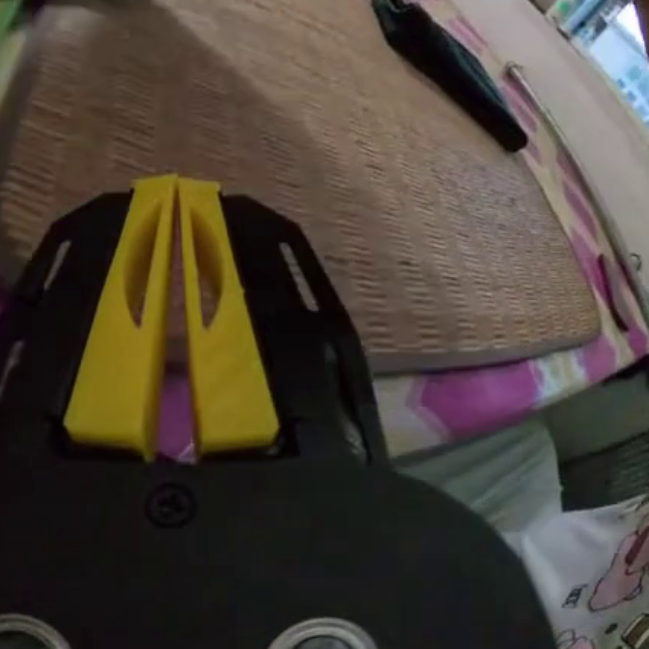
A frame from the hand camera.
What is the depth value of the spot at column 508, row 9? Reply in plain English.
I'd say 57.9 in.
which is deeper the spot at column 154, row 0 or the spot at column 540, row 191
Reply in plain English.
That's the spot at column 540, row 191.
I need to know which is nearer the camera, the spot at column 125, row 415 or the spot at column 290, row 157. Reply in plain English.
The nearer one is the spot at column 125, row 415.
Check which of the woven mat at column 300, row 147 and the spot at column 447, row 174 is farther from the camera. Reply in plain English.
The spot at column 447, row 174, I'd say.
